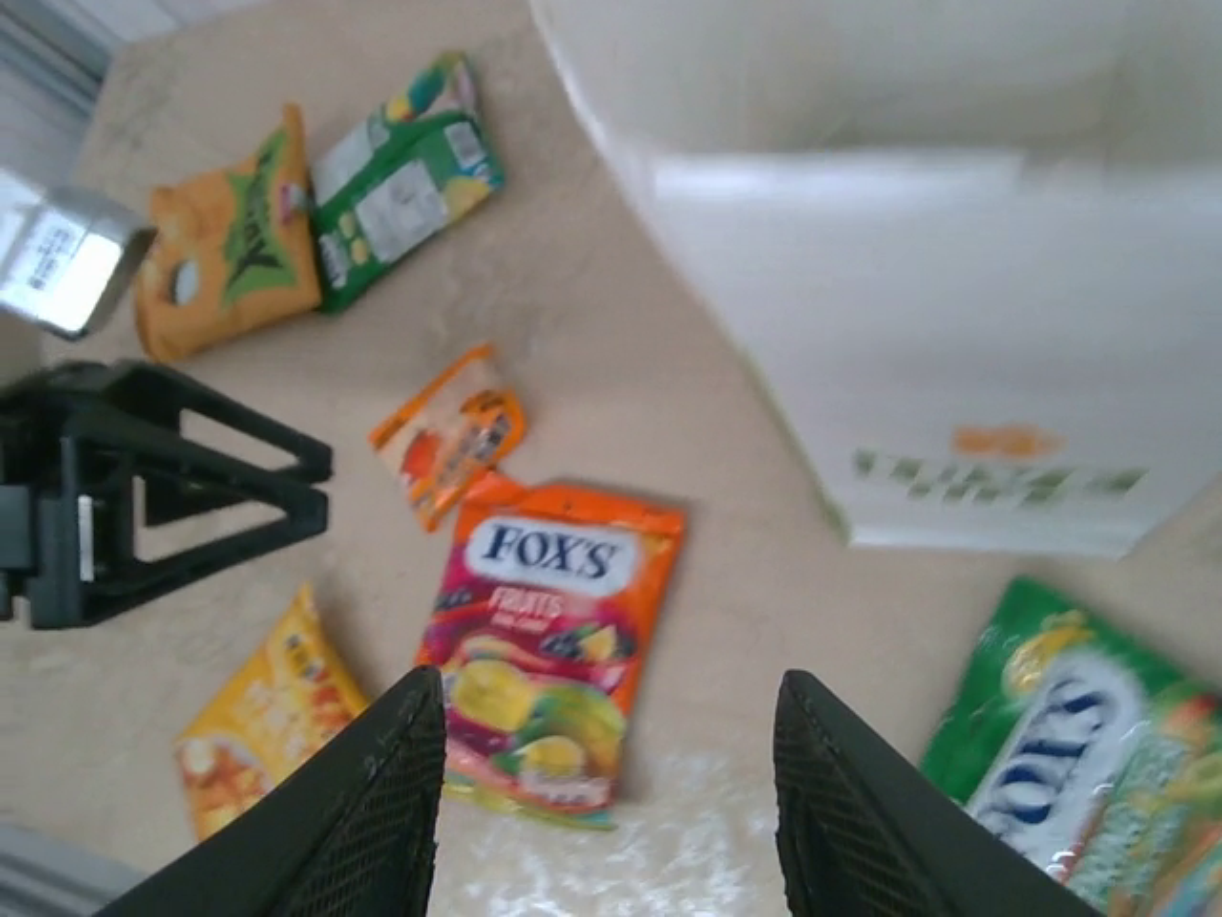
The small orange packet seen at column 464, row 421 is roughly 8.8 cm across.
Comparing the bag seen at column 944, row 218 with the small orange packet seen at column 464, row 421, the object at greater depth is the small orange packet.
